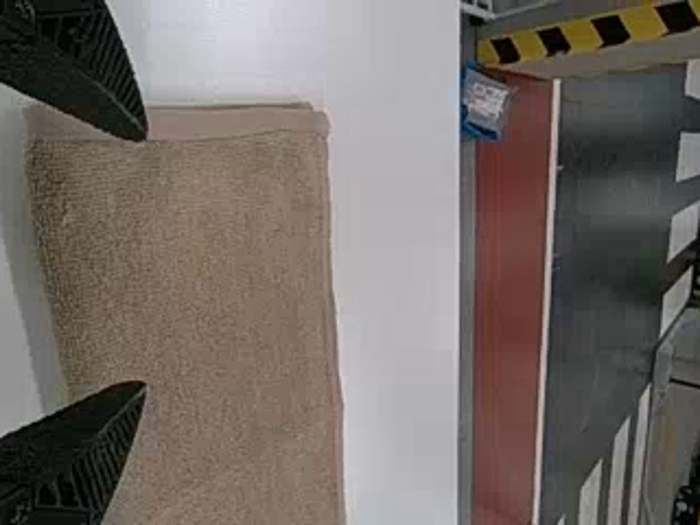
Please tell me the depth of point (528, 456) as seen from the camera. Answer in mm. 3077 millimetres
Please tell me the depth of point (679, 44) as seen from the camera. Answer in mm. 1772 millimetres
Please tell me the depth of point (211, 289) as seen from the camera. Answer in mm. 251 millimetres
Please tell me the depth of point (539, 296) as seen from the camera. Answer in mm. 2941 millimetres
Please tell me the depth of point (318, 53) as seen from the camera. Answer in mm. 288 millimetres
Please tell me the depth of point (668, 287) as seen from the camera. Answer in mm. 5870 millimetres
